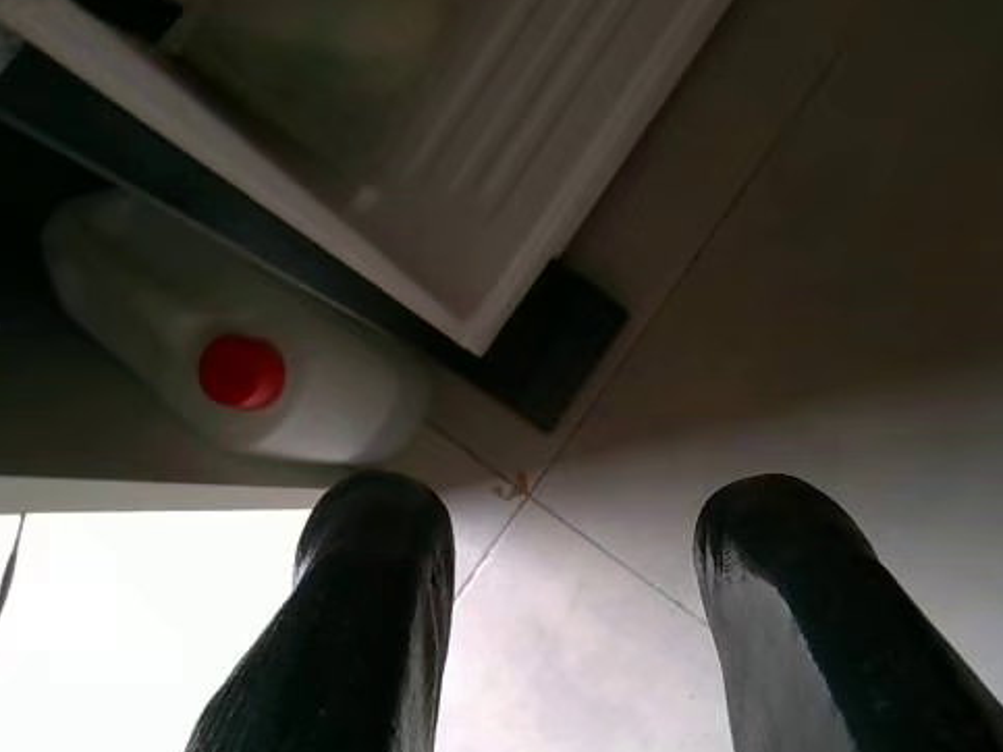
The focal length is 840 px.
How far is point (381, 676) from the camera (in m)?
0.063
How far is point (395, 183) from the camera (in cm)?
57.1
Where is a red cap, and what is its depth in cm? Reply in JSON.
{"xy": [239, 370], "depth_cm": 44.5}
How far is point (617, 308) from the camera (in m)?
0.620
